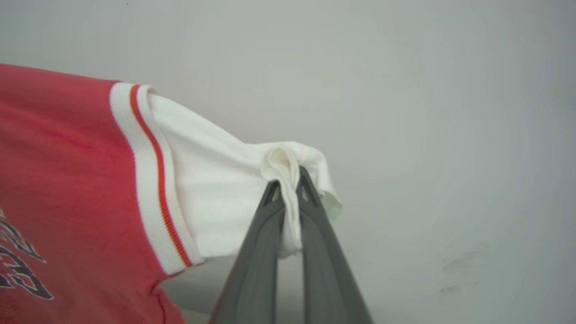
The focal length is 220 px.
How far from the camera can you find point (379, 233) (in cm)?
33.1

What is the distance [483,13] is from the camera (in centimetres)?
22.9

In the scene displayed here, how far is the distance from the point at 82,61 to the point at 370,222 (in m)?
0.472

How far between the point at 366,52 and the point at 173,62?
24.8cm

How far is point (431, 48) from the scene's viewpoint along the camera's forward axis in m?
0.247

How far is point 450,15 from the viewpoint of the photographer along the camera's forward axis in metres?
0.236

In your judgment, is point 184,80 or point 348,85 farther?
point 184,80

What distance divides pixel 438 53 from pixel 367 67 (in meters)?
0.081

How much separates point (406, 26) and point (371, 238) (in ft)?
0.945

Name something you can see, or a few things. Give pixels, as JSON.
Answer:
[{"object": "black-and-white lettering", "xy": [23, 265]}, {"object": "matching striped band", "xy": [153, 180]}]

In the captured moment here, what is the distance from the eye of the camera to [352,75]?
0.266 metres

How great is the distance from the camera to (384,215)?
320 millimetres

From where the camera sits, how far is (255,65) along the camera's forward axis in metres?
0.276

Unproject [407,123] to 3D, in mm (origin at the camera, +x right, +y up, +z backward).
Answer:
(156, 46, -281)

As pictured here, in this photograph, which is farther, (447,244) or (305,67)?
(447,244)

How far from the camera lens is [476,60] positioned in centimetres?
24.5

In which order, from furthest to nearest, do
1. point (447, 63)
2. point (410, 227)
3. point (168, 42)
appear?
1. point (410, 227)
2. point (168, 42)
3. point (447, 63)

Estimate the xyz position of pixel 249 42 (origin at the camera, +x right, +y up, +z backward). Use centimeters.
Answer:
(-4.6, 14.3, -26.5)
